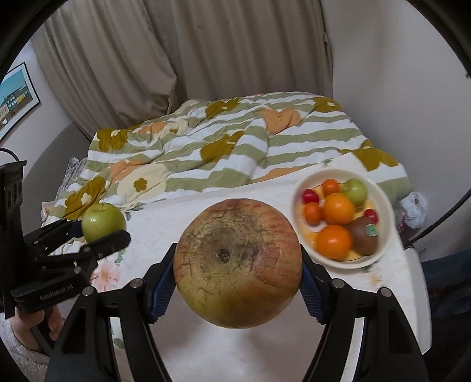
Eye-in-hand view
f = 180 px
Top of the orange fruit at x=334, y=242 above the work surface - 0.055 m
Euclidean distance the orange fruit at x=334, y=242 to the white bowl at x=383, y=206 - 0.149 m
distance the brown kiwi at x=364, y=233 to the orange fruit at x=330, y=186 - 0.108 m
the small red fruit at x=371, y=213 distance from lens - 0.244 m
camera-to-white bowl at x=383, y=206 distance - 0.250 m
